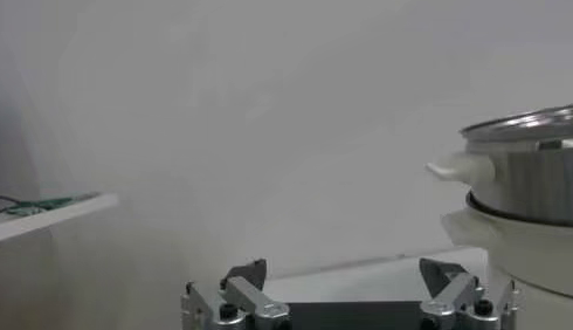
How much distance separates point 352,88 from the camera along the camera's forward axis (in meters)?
0.656

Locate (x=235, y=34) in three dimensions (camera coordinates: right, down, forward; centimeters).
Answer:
(-8.6, -22.4, 68.3)

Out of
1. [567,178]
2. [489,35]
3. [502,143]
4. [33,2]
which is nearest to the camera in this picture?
[567,178]

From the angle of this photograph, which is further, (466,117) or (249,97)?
(249,97)

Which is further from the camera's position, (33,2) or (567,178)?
(33,2)

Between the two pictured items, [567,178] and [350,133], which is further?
[350,133]

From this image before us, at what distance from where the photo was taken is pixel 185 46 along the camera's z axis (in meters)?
0.701

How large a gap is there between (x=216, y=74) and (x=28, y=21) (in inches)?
14.33

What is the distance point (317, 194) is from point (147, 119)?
33.7cm

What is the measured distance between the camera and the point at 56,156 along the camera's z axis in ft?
2.520

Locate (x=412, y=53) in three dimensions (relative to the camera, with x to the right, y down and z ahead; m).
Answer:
(0.210, -0.186, 0.632)

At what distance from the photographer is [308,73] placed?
66.7cm

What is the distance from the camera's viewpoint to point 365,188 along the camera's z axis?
2.199 feet

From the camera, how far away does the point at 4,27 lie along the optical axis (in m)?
0.759

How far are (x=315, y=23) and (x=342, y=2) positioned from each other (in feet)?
0.183

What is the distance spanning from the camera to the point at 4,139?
78.4 cm

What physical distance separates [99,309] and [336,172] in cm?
54.4

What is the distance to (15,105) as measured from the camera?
772 mm

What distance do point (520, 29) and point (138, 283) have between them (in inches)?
32.31

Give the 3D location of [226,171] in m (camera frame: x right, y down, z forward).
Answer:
(-0.107, 0.012, 0.712)

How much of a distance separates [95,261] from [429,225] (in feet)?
2.100

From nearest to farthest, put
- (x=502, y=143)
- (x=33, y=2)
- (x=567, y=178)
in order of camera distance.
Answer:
(x=567, y=178)
(x=502, y=143)
(x=33, y=2)

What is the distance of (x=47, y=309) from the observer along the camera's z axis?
0.807 m
